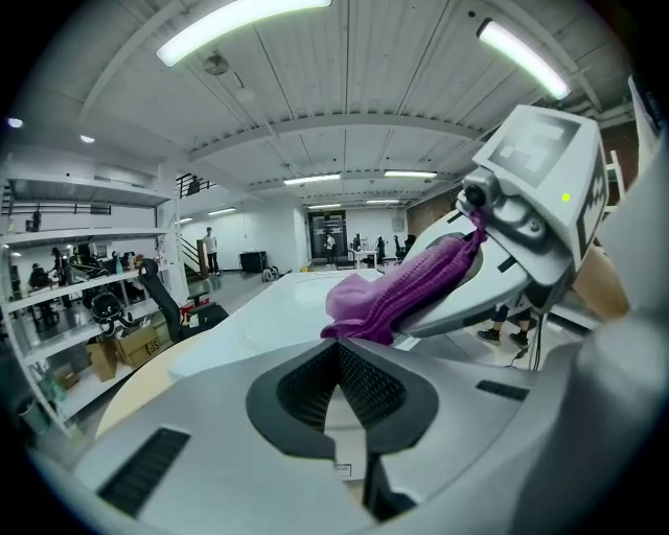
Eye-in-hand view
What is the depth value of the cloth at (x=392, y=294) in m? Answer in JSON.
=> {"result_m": 0.12}
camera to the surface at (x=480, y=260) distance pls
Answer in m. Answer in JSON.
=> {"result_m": 0.09}
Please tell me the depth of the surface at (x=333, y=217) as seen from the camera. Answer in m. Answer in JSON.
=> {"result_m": 5.11}
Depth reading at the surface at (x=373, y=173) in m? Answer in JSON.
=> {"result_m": 3.78}
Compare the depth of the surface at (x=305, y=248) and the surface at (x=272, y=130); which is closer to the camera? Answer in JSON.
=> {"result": "surface at (x=272, y=130)"}
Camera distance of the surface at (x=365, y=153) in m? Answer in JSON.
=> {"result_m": 2.86}
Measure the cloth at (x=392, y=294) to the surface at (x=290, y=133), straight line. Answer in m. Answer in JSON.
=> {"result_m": 2.61}
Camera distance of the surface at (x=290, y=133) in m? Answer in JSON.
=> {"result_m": 1.81}
